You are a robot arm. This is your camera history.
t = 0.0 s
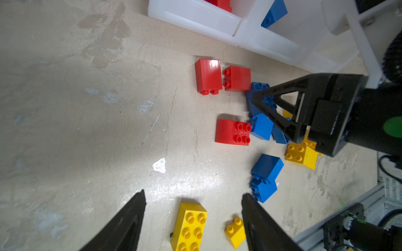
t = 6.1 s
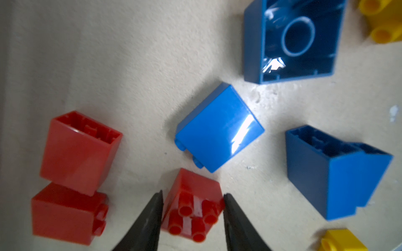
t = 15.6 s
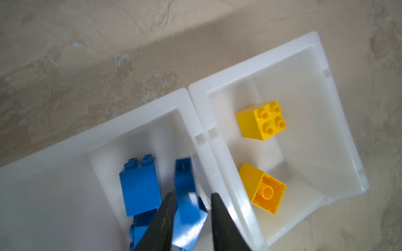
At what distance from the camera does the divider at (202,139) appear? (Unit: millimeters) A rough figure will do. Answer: Approximately 96 millimetres.
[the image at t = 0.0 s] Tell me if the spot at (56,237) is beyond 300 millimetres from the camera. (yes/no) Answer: No
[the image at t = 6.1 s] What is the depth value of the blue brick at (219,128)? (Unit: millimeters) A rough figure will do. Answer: The blue brick at (219,128) sits about 75 millimetres away.
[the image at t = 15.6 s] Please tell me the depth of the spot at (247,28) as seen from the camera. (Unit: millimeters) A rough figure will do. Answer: I'd say 192 millimetres.
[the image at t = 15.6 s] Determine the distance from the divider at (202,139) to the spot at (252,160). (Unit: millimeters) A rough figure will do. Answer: Roughly 121 millimetres in a straight line.
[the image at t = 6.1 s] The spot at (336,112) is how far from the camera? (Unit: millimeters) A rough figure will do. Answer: Its depth is about 91 millimetres.
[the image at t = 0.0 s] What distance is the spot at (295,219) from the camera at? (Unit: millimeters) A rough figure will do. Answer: It's roughly 284 millimetres from the lens.
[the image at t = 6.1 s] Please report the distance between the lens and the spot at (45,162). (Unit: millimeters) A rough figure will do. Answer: 79 millimetres from the camera.
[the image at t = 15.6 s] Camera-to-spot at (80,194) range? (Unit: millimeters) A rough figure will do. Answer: It's roughly 116 millimetres from the lens.
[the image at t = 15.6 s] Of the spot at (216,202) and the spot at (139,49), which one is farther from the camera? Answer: The spot at (139,49) is the farther one.
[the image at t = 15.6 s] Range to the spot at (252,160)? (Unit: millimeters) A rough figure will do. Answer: It's 187 millimetres away.
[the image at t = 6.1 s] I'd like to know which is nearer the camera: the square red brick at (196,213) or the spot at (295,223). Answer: The square red brick at (196,213), I think.
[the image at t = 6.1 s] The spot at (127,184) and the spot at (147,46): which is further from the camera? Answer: The farther one is the spot at (127,184).
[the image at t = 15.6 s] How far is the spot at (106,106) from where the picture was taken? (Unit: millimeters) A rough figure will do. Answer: That's 156 millimetres.
